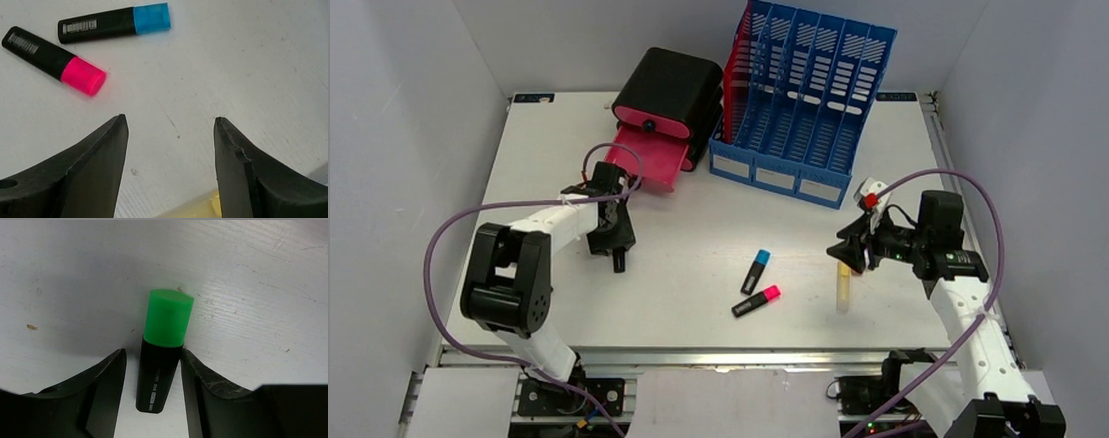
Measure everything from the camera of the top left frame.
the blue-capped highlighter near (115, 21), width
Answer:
roughly 25 mm
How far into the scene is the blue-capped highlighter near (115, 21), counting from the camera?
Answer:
It's about 309 mm away.
